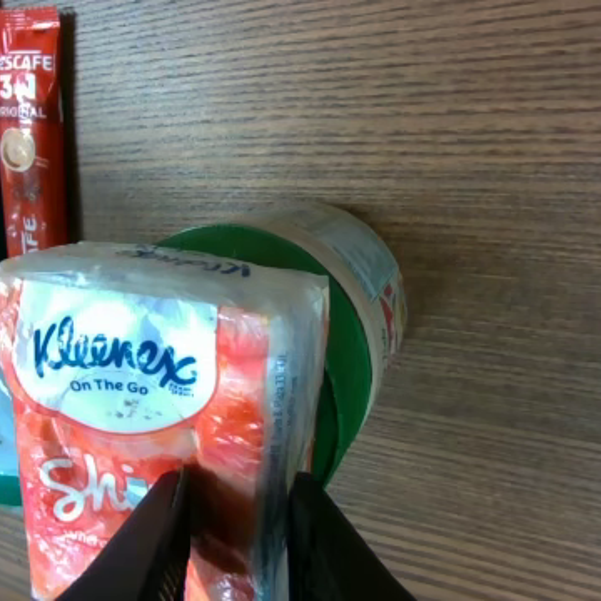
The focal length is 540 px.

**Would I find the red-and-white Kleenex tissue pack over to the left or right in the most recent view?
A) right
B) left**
B

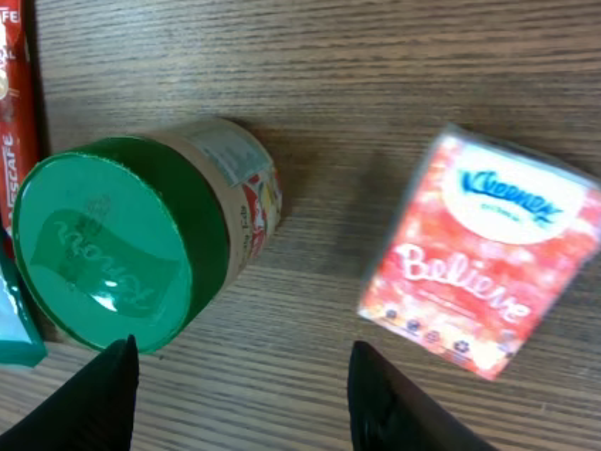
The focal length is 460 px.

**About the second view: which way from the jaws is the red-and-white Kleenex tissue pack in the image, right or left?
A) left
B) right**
B

